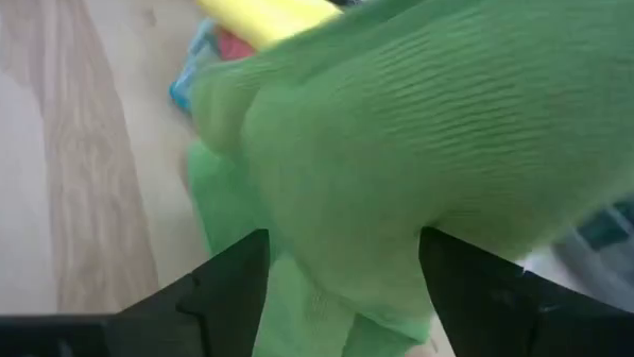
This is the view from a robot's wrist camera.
far object the point at (x=619, y=278) vs the point at (x=631, y=15): point at (x=619, y=278)
more distant: the point at (x=609, y=277) or the point at (x=475, y=124): point at (x=609, y=277)
farther one between the point at (x=235, y=277) and the point at (x=118, y=248): point at (x=118, y=248)
the point at (x=496, y=149) depth (centimetres): 9.0
3D dist the point at (x=235, y=277) to the point at (x=619, y=278) (centimetres): 57.8
